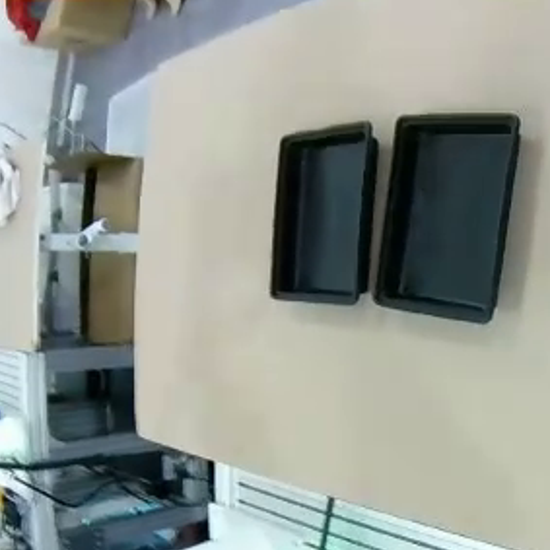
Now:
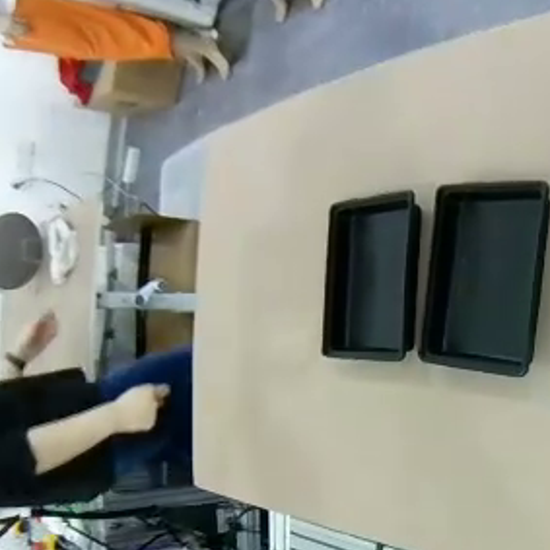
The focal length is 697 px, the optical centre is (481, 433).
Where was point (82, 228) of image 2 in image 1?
[26, 168]
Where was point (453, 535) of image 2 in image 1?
[410, 490]
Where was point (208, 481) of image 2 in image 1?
[154, 432]
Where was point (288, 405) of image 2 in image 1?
[235, 351]
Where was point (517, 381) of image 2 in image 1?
[481, 329]
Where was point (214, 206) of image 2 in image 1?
[157, 140]
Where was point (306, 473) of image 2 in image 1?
[254, 422]
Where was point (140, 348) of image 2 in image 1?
[84, 291]
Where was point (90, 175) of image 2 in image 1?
[36, 114]
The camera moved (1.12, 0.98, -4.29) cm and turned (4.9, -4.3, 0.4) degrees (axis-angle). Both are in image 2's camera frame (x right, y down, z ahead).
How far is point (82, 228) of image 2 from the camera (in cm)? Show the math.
Same point in image 1: (26, 168)
Lens distortion: too large to triangulate
Depth by eye: about 169.1 cm
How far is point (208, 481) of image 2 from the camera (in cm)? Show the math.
Same point in image 1: (154, 432)
Lens distortion: too large to triangulate
Depth by eye: about 107.1 cm
